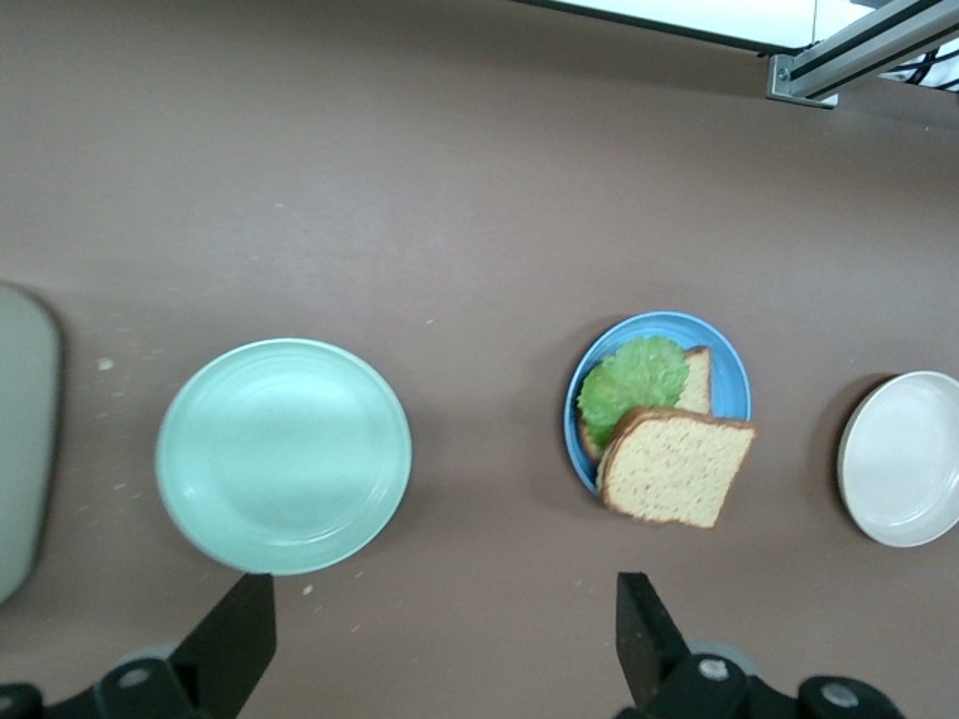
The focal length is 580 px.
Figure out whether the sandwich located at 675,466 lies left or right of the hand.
Right.
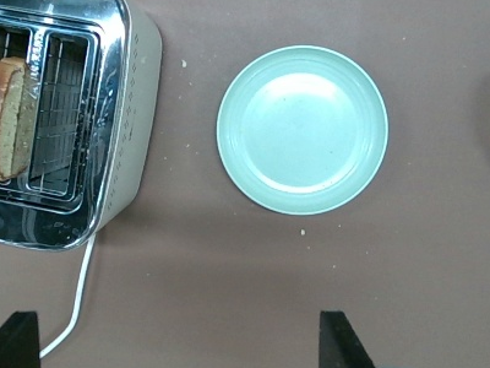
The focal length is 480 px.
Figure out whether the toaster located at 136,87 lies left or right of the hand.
Left.
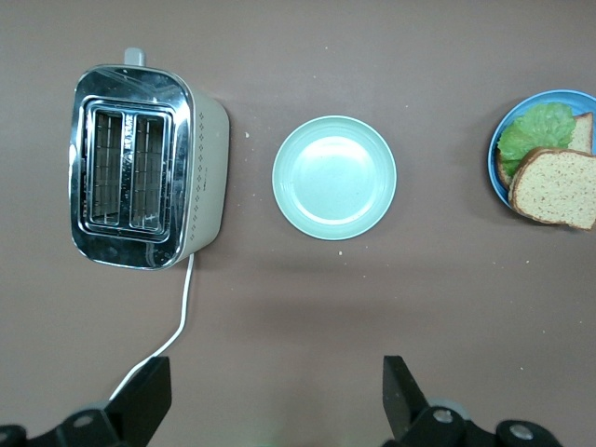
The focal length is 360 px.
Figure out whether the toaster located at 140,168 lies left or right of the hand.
Left.
